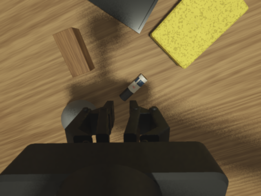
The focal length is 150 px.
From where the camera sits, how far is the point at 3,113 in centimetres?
27.5

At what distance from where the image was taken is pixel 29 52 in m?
0.24

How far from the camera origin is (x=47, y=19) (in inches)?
8.78

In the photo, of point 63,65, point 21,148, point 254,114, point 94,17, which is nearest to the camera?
point 94,17

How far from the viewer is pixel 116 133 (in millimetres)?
284

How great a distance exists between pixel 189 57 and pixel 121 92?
11.5 cm

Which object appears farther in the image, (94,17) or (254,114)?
(254,114)

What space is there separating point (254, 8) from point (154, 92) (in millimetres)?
179

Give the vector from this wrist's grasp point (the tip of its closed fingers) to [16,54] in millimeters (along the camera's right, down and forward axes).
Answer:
(-169, -80, 84)

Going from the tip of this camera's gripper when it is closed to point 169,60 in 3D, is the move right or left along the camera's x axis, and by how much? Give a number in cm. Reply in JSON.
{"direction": "right", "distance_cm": 6.9}

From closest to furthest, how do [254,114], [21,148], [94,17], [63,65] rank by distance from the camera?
[94,17], [63,65], [254,114], [21,148]

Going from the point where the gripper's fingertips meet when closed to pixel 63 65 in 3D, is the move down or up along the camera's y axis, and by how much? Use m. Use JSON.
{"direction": "up", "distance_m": 0.064}

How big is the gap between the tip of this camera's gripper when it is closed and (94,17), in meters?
0.15

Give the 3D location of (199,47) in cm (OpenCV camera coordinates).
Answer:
(9.0, -6.5, 20.0)

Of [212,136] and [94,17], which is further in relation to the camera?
[212,136]

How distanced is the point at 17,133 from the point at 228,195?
445mm

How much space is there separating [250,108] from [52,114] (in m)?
0.34

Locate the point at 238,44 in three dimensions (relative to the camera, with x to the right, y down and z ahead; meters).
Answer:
(0.160, -0.079, 0.228)

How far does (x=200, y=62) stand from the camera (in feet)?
0.78

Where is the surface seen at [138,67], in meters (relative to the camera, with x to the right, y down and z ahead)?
(0.012, -0.048, 0.243)

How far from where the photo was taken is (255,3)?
21.1 cm

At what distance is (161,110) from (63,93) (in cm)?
17.0

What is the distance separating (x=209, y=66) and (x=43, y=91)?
272 mm

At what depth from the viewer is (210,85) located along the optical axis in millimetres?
250

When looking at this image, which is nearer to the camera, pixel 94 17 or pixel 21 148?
pixel 94 17

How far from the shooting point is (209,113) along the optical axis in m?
0.27

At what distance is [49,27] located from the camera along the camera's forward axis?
22.6cm
